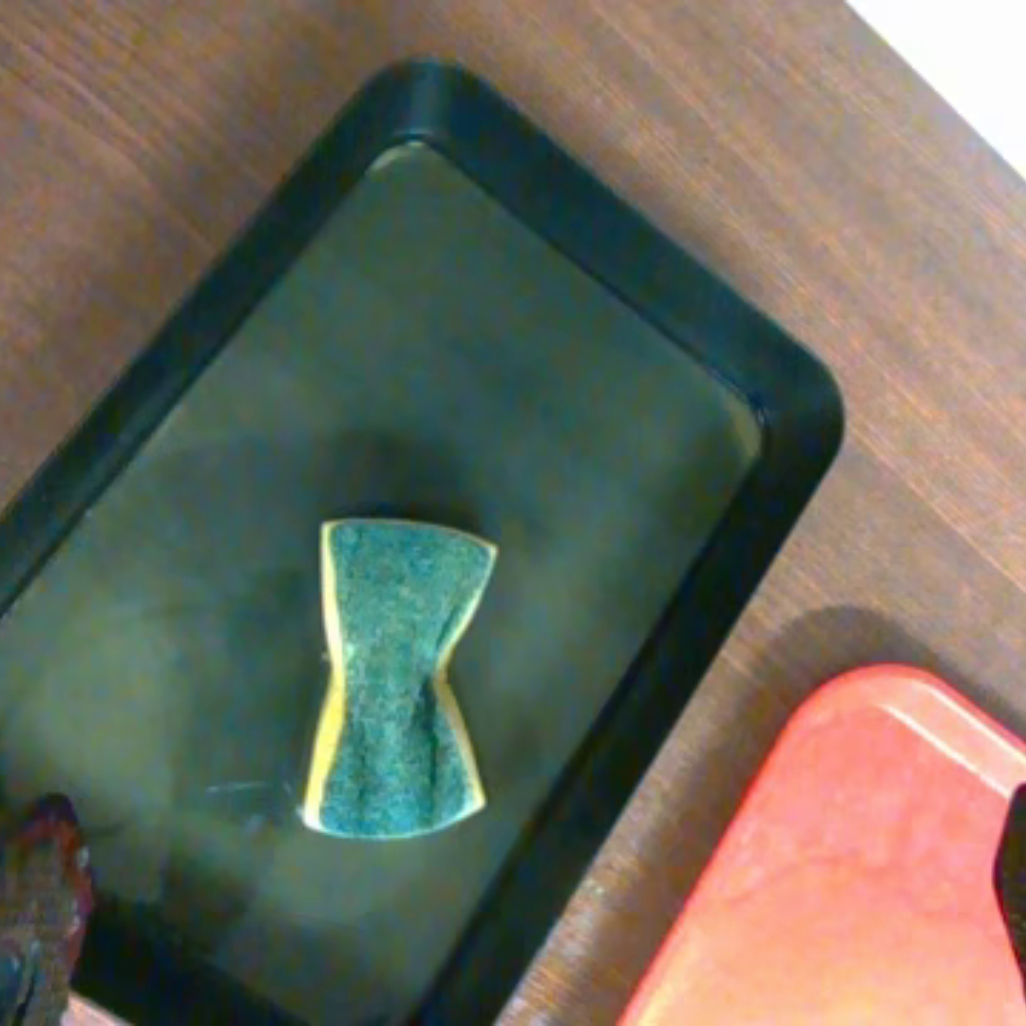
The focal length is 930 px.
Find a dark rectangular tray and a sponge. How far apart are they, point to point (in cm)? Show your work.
Dark rectangular tray: at (454, 354), depth: about 31.6 cm
Sponge: at (406, 571), depth: about 27.4 cm
Offset in the image plane: about 7.2 cm
Depth offset = 31.6 - 27.4 = 4.2 cm
Total distance = sqrt(offset in the image plane^2 + depth offset^2) = sqrt(7.2^2 + 4.2^2) = 8.3 cm
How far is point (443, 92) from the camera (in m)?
0.296
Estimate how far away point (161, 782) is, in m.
0.277
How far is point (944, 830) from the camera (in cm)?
35.4
